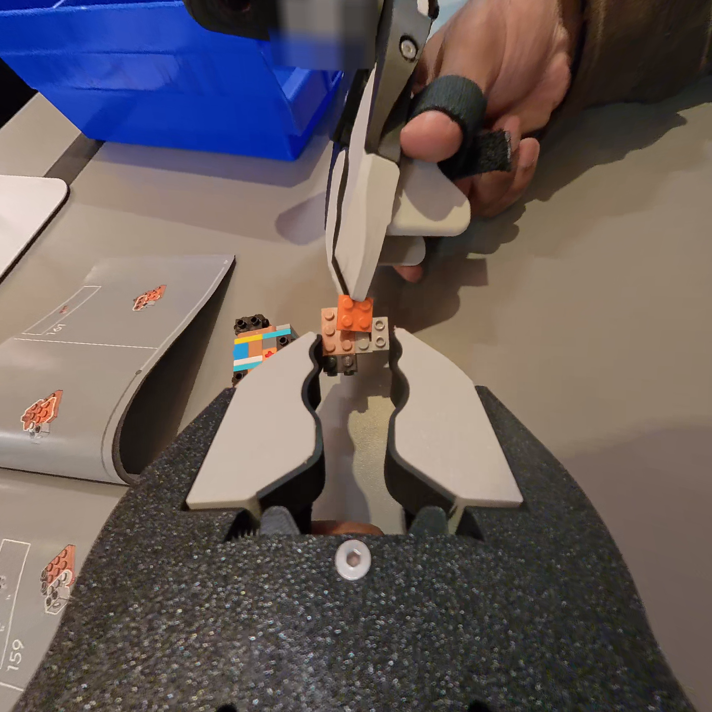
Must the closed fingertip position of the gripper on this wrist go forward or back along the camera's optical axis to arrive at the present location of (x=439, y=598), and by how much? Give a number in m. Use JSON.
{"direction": "back", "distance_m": 0.099}

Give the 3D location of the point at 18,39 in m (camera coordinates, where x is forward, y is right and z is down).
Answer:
(0.241, -0.272, -0.255)

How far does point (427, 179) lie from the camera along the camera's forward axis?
13.5 cm

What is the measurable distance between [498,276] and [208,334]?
0.660 ft

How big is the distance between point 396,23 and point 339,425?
6.87 inches

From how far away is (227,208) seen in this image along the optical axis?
0.260 meters

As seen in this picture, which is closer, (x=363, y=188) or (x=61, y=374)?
(x=363, y=188)

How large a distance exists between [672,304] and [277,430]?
8.88 inches

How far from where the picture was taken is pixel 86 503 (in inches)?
6.26

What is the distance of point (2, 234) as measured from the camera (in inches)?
11.28

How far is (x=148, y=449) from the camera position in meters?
0.184

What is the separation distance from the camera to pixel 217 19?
142 millimetres

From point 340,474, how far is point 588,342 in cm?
15.7

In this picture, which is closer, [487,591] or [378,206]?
[487,591]

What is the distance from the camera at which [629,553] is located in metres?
0.131

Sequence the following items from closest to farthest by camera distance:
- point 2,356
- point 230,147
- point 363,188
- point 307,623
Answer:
1. point 307,623
2. point 363,188
3. point 2,356
4. point 230,147

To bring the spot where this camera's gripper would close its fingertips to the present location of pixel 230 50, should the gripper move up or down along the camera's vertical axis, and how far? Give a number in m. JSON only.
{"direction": "up", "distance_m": 0.188}

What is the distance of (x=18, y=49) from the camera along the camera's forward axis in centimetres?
25.0

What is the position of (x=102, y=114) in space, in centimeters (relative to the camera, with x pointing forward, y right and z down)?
(29.3, -24.8, -23.6)

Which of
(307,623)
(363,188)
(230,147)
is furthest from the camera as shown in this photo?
(230,147)

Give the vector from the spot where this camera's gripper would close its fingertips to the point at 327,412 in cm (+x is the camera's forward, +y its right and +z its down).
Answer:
(3.2, -1.6, 4.3)

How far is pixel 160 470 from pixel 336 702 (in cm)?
5.6

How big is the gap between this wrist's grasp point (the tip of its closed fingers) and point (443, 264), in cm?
10.0

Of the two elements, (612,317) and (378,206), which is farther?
(612,317)

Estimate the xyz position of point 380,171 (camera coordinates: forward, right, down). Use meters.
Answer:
(0.117, 0.010, -0.073)

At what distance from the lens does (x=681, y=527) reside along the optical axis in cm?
13.2

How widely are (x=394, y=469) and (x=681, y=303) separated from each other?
0.208m
